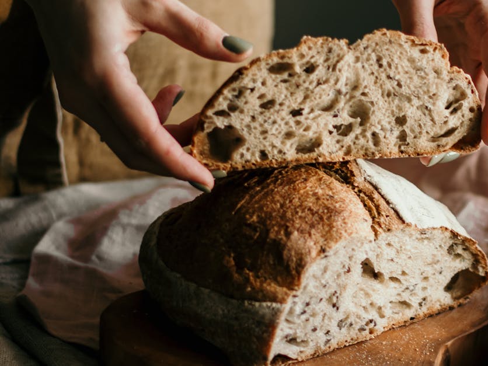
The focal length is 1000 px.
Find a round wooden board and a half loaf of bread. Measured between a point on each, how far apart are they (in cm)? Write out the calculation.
Round wooden board: at (396, 345), depth: about 61.4 cm
Half loaf of bread: at (307, 261), depth: about 57.1 cm
Gap across the image: about 7.6 cm
Depth gap = 61.4 - 57.1 = 4.3 cm
Distance = sqrt(gap across the image^2 + depth gap^2) = sqrt(7.6^2 + 4.3^2) = 8.7 cm
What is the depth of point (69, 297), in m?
0.703
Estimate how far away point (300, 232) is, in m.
0.583
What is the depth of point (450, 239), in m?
0.642
